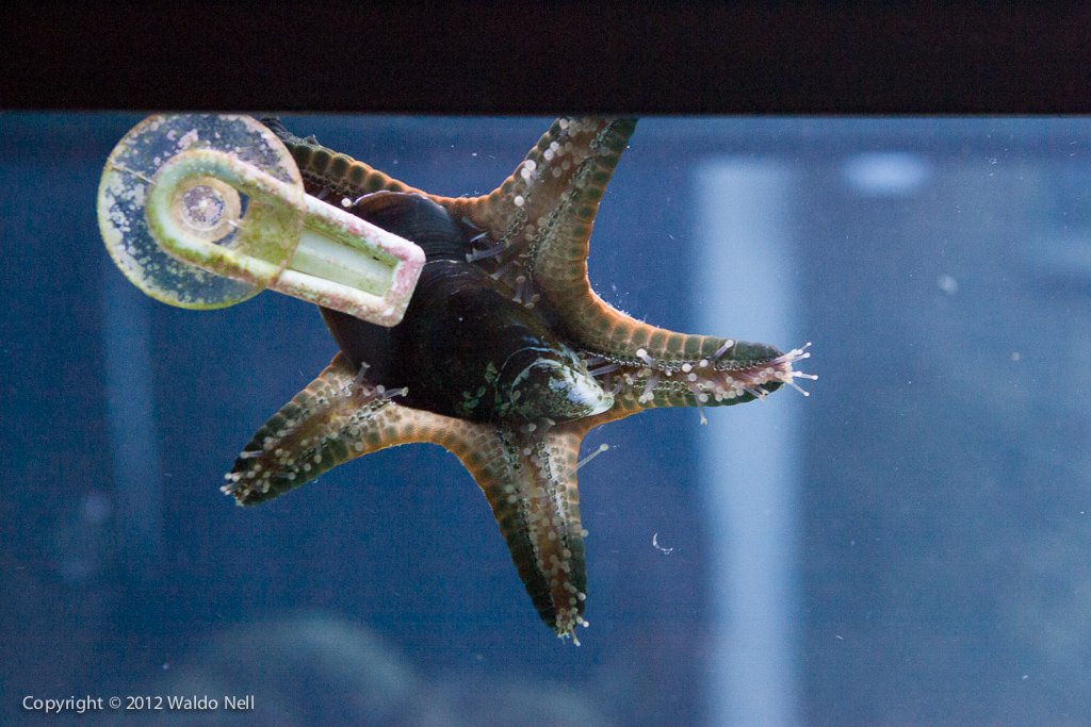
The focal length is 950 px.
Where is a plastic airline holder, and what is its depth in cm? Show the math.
Location: (240, 224)
Endpoints: (102, 171), (412, 288)
Span in the image = √((412 − 102)² + (288 − 171)²) = 331 px
Real span ≈ 5.2 cm
Depth = focal length × real span ÷ span in the image = 950 × 5.2 ÷ 331 = 14.9 cm
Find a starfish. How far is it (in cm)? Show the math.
Location: (462, 345)
Endpoints: (258, 432), (803, 349)
Span in the image = √((803 − 258)² + (432 − 349)²) = 551 px
Real span ≈ 10.1 cm
Depth = focal length × real span ÷ span in the image = 950 × 10.1 ÷ 551 = 17.4 cm
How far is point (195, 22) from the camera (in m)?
0.122
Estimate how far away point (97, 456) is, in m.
0.194
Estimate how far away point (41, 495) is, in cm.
19.3
